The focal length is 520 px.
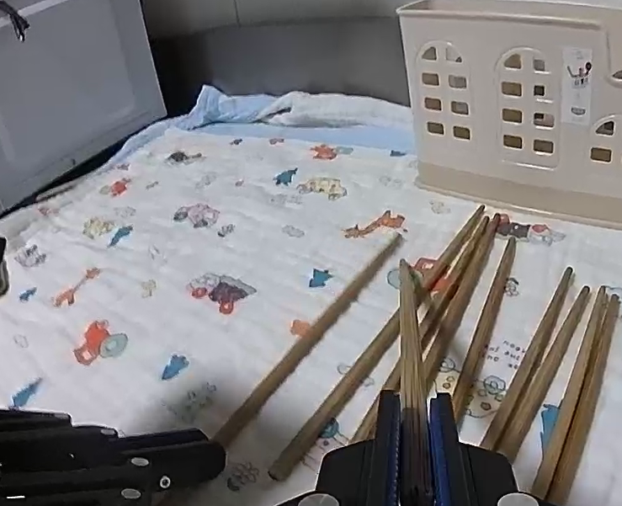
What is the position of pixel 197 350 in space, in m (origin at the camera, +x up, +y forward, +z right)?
(-0.055, 0.294, -0.067)

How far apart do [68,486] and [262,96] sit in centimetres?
53.1

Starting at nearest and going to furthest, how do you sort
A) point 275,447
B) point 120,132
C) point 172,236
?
1. point 275,447
2. point 172,236
3. point 120,132

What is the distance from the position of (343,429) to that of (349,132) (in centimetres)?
34.7

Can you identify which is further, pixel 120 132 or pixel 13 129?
pixel 120 132

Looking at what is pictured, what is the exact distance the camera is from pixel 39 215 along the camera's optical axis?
49.4 centimetres

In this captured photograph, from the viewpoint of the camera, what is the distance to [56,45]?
534 millimetres

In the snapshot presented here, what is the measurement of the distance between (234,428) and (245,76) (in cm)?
49.0

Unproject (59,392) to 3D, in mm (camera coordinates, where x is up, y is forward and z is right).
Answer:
(-81, 284, -158)

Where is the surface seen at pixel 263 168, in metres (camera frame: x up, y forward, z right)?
(0.079, 0.483, -0.046)

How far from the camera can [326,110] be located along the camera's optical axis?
20.80 inches

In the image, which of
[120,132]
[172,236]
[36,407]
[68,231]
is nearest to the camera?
[36,407]

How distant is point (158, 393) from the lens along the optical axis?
27.0cm

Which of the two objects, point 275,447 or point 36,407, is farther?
point 36,407

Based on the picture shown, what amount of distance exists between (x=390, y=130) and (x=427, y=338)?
0.916ft

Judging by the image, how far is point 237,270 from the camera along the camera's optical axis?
1.154 feet

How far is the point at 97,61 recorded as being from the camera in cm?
58.1

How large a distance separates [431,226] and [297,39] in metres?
0.31

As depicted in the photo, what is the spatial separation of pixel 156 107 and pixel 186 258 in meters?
0.38

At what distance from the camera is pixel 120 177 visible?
1.815 feet

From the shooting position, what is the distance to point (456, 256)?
1.038 feet

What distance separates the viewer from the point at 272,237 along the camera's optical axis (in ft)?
1.24

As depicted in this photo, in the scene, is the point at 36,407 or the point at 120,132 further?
the point at 120,132
